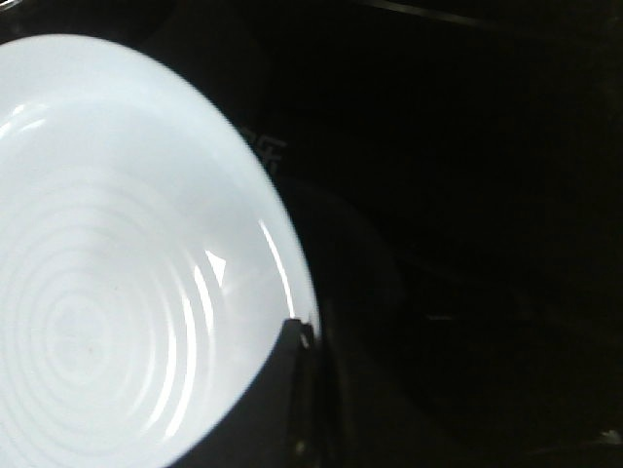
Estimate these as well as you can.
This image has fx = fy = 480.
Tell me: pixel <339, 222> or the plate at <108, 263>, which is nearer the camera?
the plate at <108, 263>
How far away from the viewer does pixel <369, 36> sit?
~0.195 m
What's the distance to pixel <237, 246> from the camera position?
~0.127 m
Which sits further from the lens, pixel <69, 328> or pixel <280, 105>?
pixel <280, 105>
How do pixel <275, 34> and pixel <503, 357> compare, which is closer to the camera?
pixel <503, 357>
